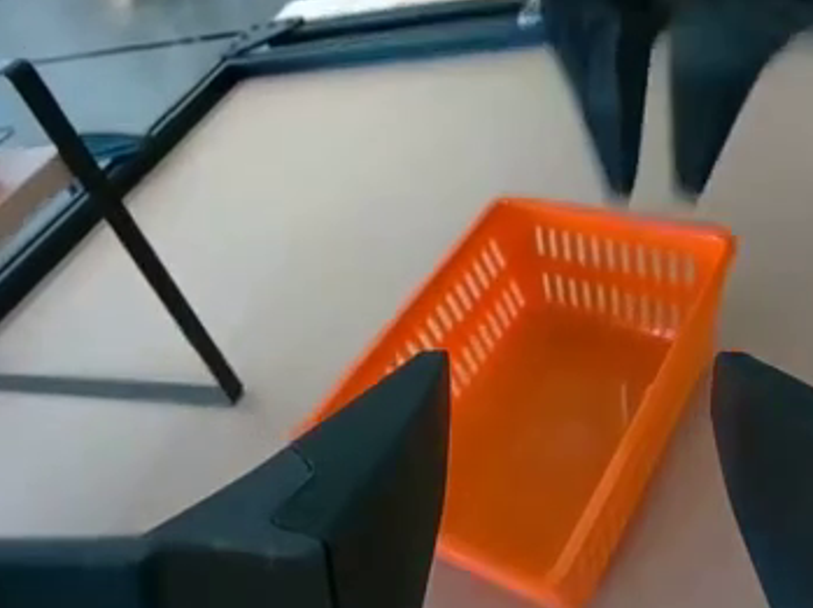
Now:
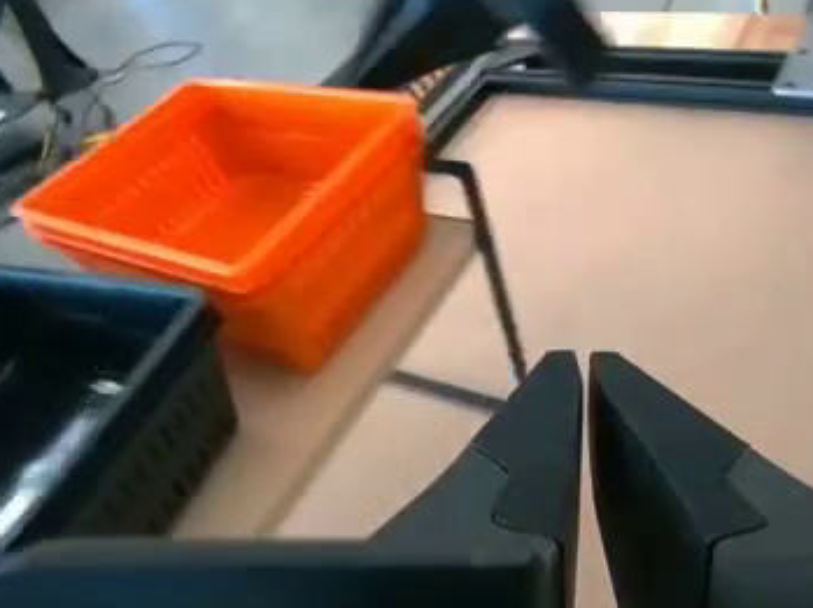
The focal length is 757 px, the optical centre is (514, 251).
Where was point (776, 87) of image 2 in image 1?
[521, 16]
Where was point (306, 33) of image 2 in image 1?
[135, 98]
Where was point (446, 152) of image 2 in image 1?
[182, 145]
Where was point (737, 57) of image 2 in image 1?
out of view
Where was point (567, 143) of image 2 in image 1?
[311, 112]
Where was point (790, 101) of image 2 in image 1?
[538, 28]
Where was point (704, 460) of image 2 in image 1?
on the gripper
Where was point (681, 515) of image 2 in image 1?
on the gripper
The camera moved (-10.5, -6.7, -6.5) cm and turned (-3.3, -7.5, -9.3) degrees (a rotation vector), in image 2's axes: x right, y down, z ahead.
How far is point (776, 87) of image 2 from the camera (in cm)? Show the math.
Same point in image 1: (521, 16)
Lens distortion: small
Without the rotation = (521, 16) rotated by (3.3, 7.5, 9.3) degrees = (665, -24)
Parallax in x = 665 - 776 = -111 px
Pixels from centre = 665 - 514 = 151 px
Depth = (focal length * move right - pixels from centre * move ahead) / parallax = (757 * (-10.5) - 151 * (-6.5)) / (-111) = (-7948.5 - (-981.5)) / (-111) = -6967 / (-111) = 62.8 cm
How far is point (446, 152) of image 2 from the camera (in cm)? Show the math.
Same point in image 1: (182, 145)
Lens distortion: small
Without the rotation = (182, 145) rotated by (3.3, 7.5, 9.3) degrees = (315, 63)
Parallax in x = 315 - 446 = -131 px
Pixels from centre = 315 - 514 = -199 px
Depth = (focal length * move right - pixels from centre * move ahead) / parallax = (757 * (-10.5) - (-199) * (-6.5)) / (-131) = (-7948.5 - 1293.5) / (-131) = -9242 / (-131) = 70.5 cm
